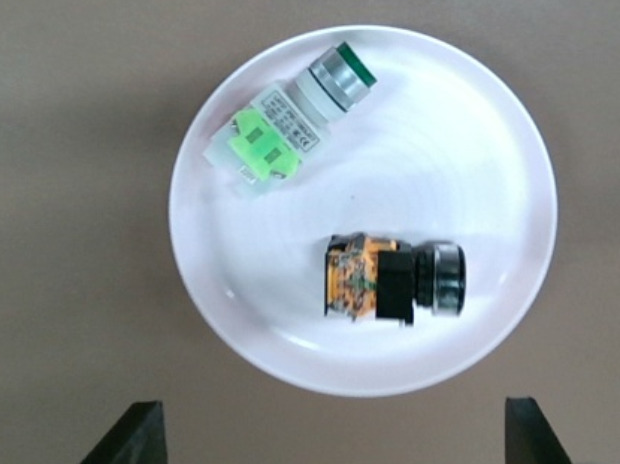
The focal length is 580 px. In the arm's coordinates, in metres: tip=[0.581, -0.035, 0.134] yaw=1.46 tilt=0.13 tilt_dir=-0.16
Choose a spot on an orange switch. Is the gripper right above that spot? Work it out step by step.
Orange switch: pixel (395, 276)
Where the gripper would land: (348, 264)
Error right in the image ≈ 0.022 m
Error up in the image ≈ -0.007 m
Image right, in the arm's axes = (cos(yaw), sin(yaw)) = (cos(1.46), sin(1.46)) = (0.111, 0.994)
Image up, in the arm's axes = (-sin(yaw), cos(yaw)) = (-0.994, 0.111)
Move = error right × image right + error up × image up = 0.022 × (0.111, 0.994) + (-0.007) × (-0.994, 0.111) = (0.009, 0.021) m
Goal = tip + move = (0.581, -0.035) + (0.009, 0.021) = (0.590, -0.014) m
Distance to move = √(0.009² + 0.021²) = 0.023 m
Lined up (within 0.02 m)? 0.023 ≥ 0.02, so no
